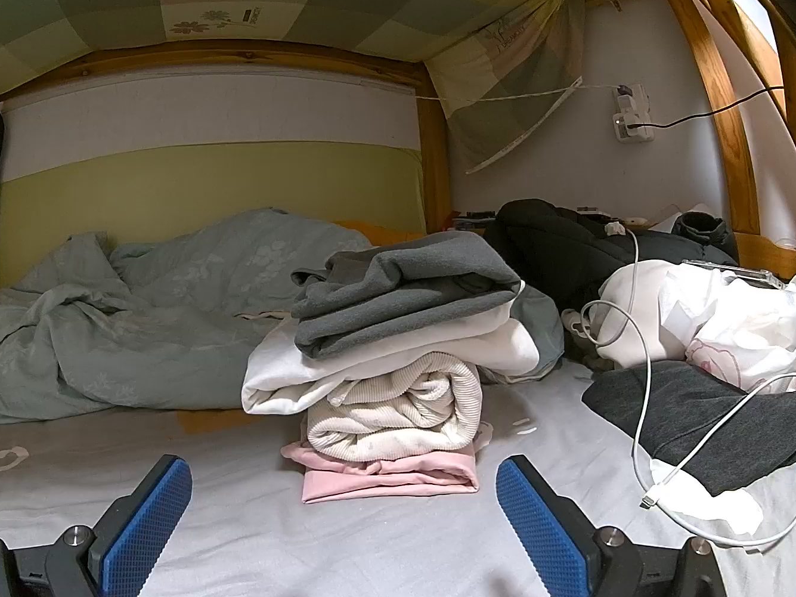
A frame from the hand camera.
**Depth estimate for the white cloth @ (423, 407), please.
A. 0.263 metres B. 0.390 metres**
A. 0.263 metres

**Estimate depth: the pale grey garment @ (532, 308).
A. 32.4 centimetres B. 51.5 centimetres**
B. 51.5 centimetres

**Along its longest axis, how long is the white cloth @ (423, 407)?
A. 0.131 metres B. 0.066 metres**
A. 0.131 metres

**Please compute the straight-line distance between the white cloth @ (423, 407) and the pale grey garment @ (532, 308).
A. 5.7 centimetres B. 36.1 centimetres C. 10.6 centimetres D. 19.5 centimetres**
B. 36.1 centimetres

